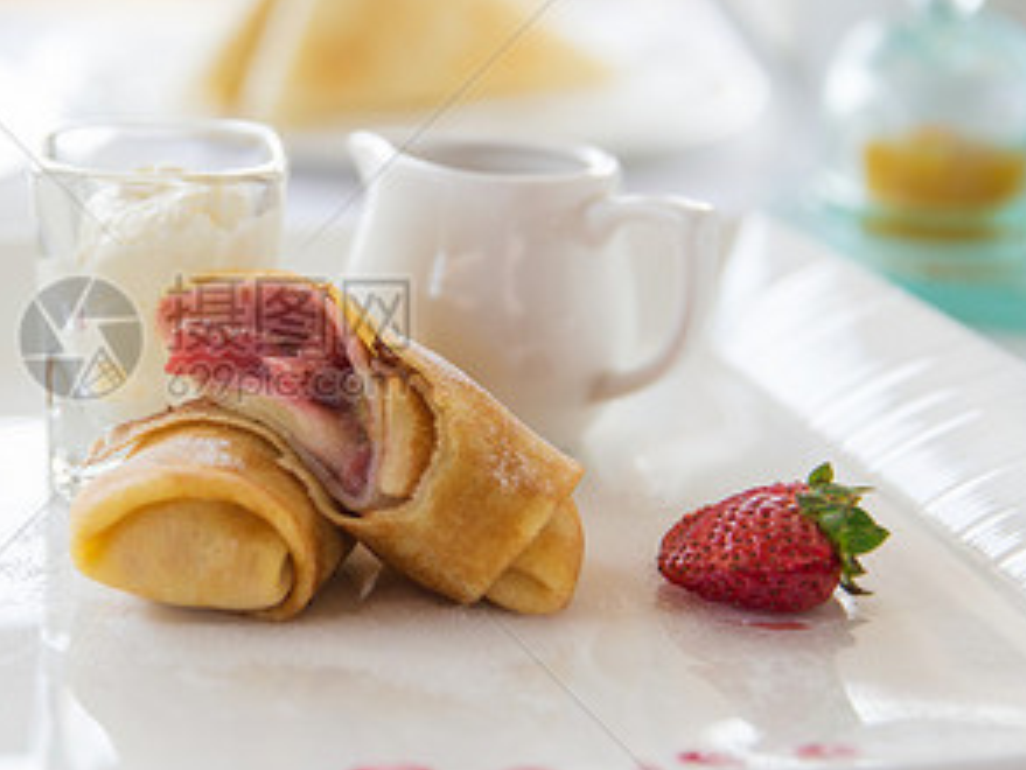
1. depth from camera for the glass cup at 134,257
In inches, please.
The camera is 25.4 inches from the glass cup at 134,257.
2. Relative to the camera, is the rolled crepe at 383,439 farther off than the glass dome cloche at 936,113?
nope
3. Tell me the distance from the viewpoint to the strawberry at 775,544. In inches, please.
Somewhere near 22.8 inches.
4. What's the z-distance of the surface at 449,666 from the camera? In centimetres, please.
56.6 centimetres or so.
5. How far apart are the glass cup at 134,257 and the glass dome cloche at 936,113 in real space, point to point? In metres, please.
About 0.242 metres.
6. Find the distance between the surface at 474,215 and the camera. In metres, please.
I'd say 0.657 metres.
